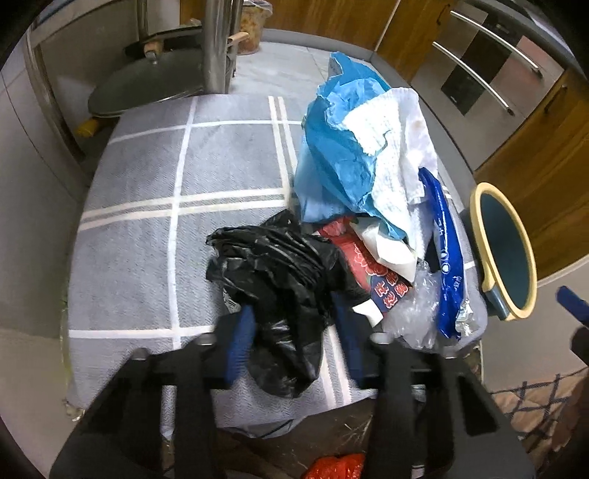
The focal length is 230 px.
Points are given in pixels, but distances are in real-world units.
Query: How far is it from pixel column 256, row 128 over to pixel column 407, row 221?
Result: 0.213m
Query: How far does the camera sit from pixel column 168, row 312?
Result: 0.160m
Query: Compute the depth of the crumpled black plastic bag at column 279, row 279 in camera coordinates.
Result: 0.099m
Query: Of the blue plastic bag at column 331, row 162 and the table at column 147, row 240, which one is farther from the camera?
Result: The table
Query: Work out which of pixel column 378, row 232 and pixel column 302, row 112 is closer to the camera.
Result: Pixel column 378, row 232
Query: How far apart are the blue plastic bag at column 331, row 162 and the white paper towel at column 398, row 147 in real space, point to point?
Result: 0.074m
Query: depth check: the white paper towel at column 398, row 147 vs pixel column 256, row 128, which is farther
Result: Pixel column 256, row 128
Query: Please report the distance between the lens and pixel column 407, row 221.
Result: 0.175m
